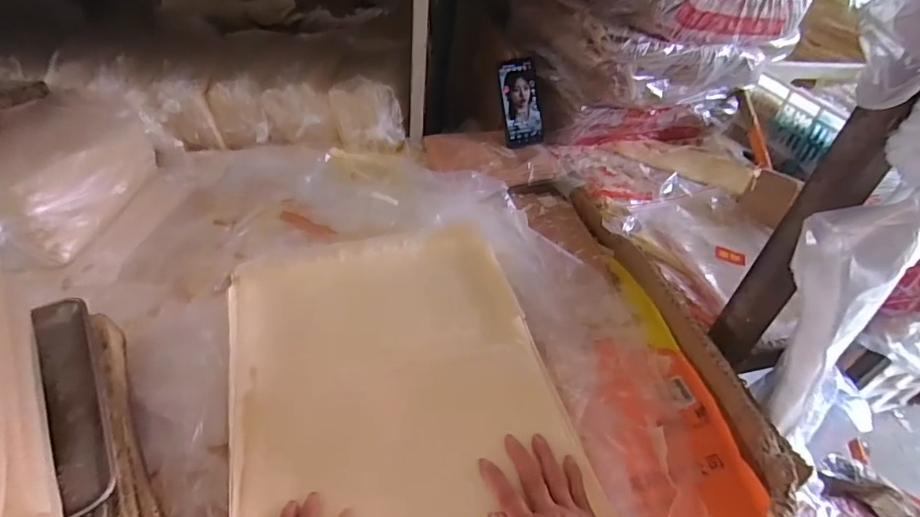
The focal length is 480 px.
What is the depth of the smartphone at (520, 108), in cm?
89.0
